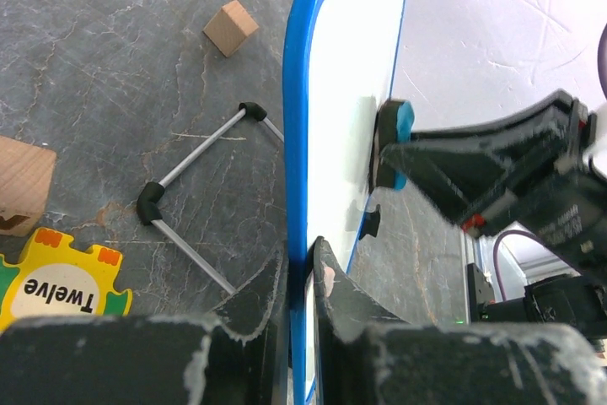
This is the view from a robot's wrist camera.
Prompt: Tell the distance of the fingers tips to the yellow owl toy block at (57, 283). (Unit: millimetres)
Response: The yellow owl toy block at (57, 283) is 100mm away.

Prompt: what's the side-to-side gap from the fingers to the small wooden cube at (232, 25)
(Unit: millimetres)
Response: Estimate: 58mm to the left.

